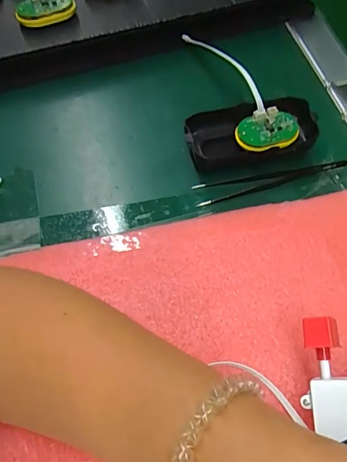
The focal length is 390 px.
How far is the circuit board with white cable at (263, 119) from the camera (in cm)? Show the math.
Opposite edges: (182, 35), (294, 142)
Real size ≈ 13.5 cm
Size in pixels = √((294 - 182)² + (142 - 35)²) = 155 px
Depth = focal length × real size / size in pixels = 390 × 13.5 / 155 = 34.0 cm
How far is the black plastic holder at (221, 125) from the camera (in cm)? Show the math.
Opposite edges: (187, 146), (316, 119)
Real size ≈ 11.3 cm
Size in pixels = √((316 - 187)² + (146 - 119)²) = 132 px
Depth = focal length × real size / size in pixels = 390 × 11.3 / 132 = 33.4 cm
